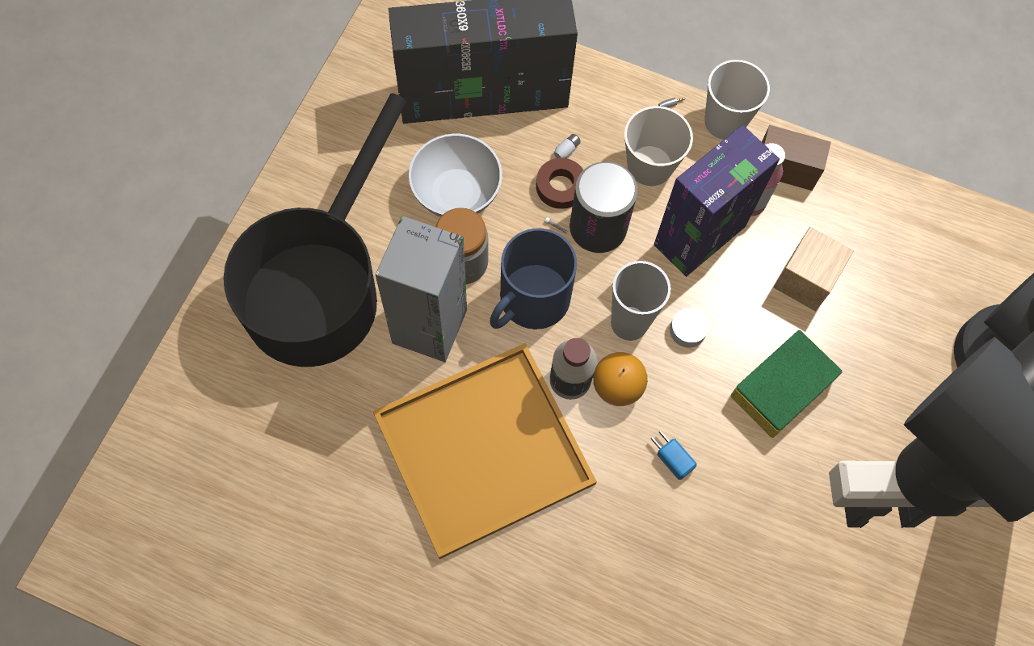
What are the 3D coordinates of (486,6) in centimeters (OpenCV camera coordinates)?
(-3.7, -38.3, 129.6)

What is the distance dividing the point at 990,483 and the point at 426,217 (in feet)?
2.640

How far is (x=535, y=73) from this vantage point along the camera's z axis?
1.352 metres

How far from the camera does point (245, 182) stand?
2.142m

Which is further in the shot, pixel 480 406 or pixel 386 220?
pixel 386 220

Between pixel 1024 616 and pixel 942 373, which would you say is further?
pixel 942 373

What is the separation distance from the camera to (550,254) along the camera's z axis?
131.2 cm

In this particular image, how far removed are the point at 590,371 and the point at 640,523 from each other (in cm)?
18.8

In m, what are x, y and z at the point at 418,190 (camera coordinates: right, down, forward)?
(-0.125, -0.168, 1.360)

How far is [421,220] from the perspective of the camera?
54.04 inches

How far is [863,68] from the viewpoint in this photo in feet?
7.472

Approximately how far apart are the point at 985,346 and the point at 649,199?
26.13 inches

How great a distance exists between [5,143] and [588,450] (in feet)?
4.982

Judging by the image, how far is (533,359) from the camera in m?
1.293

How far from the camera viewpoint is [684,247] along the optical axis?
1.301 meters

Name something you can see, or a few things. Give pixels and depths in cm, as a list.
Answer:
- cap (689,327): 130.9 cm
- block (800,156): 135.7 cm

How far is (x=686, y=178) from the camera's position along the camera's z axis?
120.4cm

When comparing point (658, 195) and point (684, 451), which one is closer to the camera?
point (684, 451)
